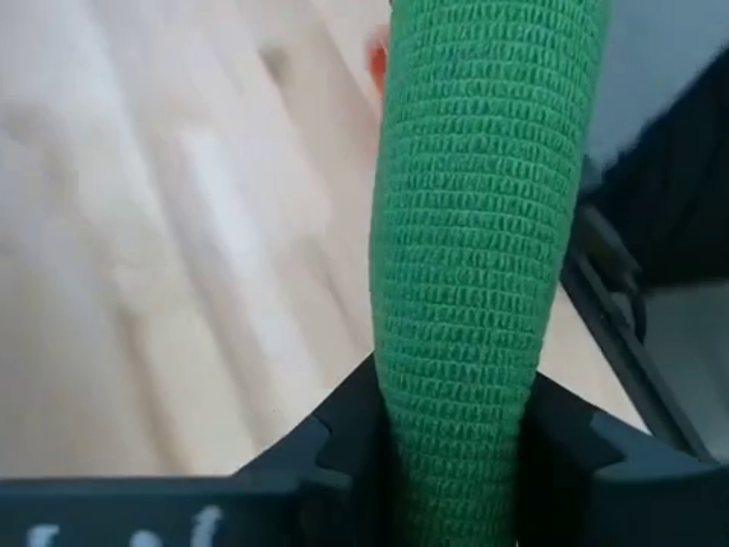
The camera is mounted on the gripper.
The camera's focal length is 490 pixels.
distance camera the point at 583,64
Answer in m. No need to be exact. roughly 0.07 m
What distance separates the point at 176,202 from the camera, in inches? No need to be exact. roughly 11 in
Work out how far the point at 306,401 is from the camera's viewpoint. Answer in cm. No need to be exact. roughly 24 cm
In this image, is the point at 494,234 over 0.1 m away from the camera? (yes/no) no
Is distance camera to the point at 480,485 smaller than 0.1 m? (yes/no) yes
